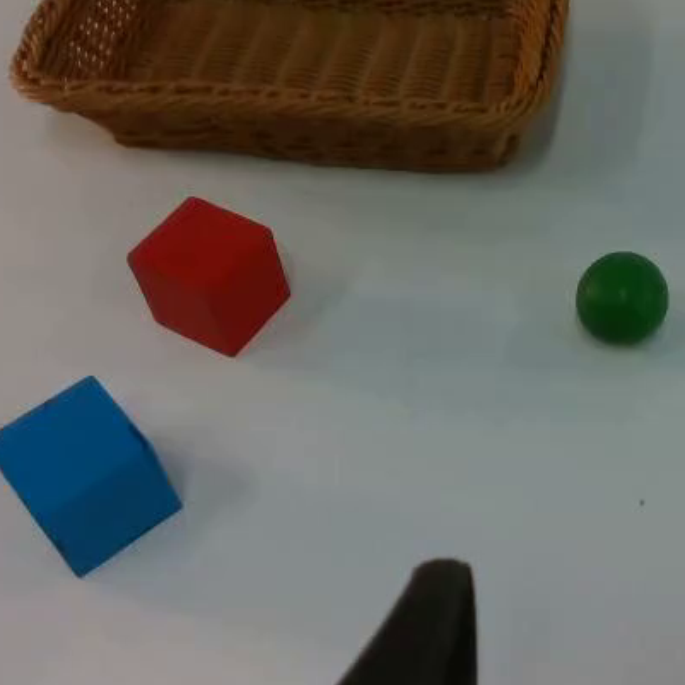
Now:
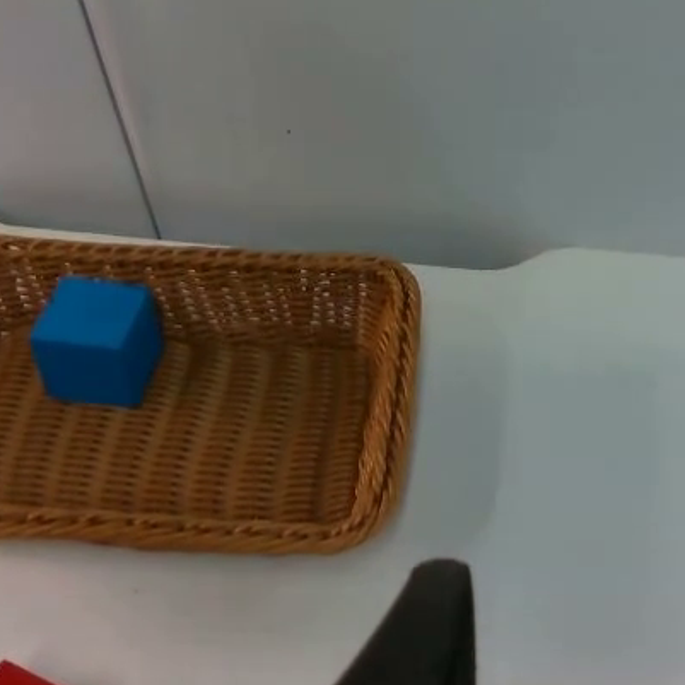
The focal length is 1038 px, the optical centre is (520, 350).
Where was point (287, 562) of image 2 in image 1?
[441, 179]
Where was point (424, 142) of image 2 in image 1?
out of view
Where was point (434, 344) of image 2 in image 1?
[580, 27]
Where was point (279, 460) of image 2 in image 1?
[434, 96]
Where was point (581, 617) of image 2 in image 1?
out of view
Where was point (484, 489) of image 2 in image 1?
[628, 133]
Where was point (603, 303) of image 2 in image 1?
out of view
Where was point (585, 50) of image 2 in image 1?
out of view
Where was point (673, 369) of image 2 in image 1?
out of view
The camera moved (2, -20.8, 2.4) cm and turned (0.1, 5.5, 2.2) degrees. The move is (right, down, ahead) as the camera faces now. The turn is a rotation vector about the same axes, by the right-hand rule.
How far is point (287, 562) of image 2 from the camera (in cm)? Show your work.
In image 1: (441, 179)
Lens distortion: small
With the camera's turn undone = (441, 179) rotated by (-0.1, -5.5, -2.2) degrees = (333, 184)
Shift in y = 184 − 562 = -378 px
Pixels from centre = 184 − 350 = -166 px
Depth = (focal length × move down − pixels from centre × move ahead) / shift = (1038 × (-20.8) − (-166) × 2.4) / (-378) = (-21590.4 − (-398.4)) / (-378) = -21192 / (-378) = 56.1 cm
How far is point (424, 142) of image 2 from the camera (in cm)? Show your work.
In image 1: out of view, so can't triangulate
Depth ≈ 66.8 cm
